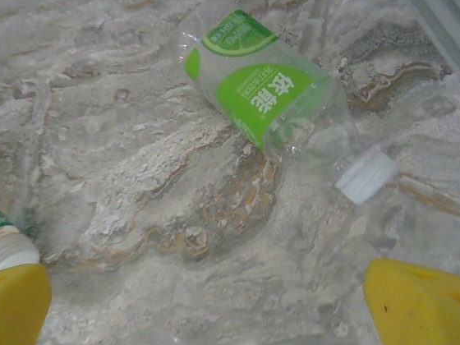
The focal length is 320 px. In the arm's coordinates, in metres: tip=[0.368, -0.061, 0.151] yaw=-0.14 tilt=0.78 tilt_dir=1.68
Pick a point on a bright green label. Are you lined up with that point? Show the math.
Bright green label: at (260, 89)
Going straight down, the gripper lands at: (254, 265)
Offset right in the image ≈ 0.017 m
Offset up in the image ≈ 0.097 m
Image right, in the arm's axes = (cos(yaw), sin(yaw)) = (cos(-0.14), sin(-0.14)) = (0.990, -0.140)
Image up, in the arm's axes = (-sin(yaw), cos(yaw)) = (0.140, 0.990)
Move = offset right × image right + offset up × image up = 0.017 × (0.990, -0.140) + 0.097 × (0.140, 0.990) = (0.030, 0.094) m
New position = tip + move = (0.368, -0.061) + (0.030, 0.094) = (0.398, 0.033) m
Length of the move = √(0.030² + 0.094²) = 0.099 m
Lined up (within 0.02 m)? 0.099 ≥ 0.02, so no
